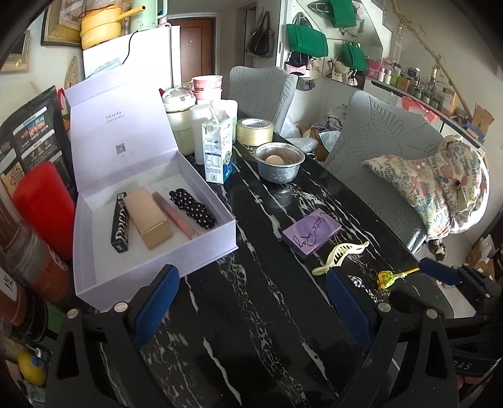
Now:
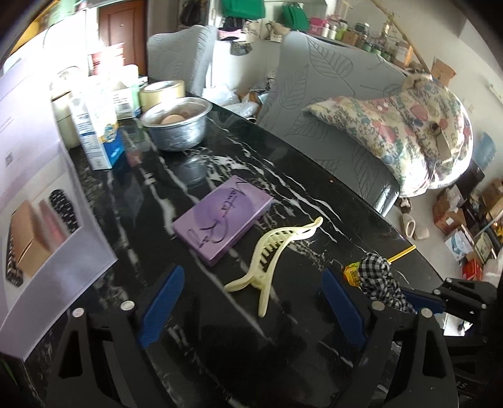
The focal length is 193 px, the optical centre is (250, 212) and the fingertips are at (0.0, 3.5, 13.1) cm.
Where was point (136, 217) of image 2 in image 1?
[250, 223]
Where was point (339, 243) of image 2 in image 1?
[377, 260]
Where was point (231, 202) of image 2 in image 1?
[318, 225]
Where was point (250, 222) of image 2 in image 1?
[327, 238]
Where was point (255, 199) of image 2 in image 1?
[331, 225]
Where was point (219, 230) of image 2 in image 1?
[311, 239]
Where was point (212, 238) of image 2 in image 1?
[308, 243]
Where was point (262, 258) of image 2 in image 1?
[335, 258]
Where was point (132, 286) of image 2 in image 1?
[250, 265]
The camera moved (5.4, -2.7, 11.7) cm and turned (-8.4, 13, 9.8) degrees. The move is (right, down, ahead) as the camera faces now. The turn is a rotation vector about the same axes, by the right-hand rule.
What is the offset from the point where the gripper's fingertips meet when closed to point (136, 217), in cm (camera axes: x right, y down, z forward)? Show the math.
Match in image 1: (250, 223)
Lens distortion: too large to triangulate
Depth by eye ~ 18.0 cm
Right of the camera ~ -12.1 cm
Down from the camera ~ 0.5 cm
From the fingertips = (right, down, depth) - fingertips = (-12.1, 0.5, 18.0) - (0.0, 3.5, 13.1) = (-12.1, -3.0, 4.9) cm
Would the fingertips close on that exact spot? no
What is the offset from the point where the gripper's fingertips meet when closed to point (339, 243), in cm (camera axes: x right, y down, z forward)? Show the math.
Match in image 1: (377, 260)
Lens distortion: too large to triangulate
Depth by eye ~ 18.7 cm
Right of the camera ~ 9.4 cm
Down from the camera ~ 3.3 cm
From the fingertips = (right, down, depth) - fingertips = (9.4, 3.3, 18.7) - (0.0, 3.5, 13.1) = (9.4, -0.2, 5.6) cm
Would the fingertips close on that exact spot? no
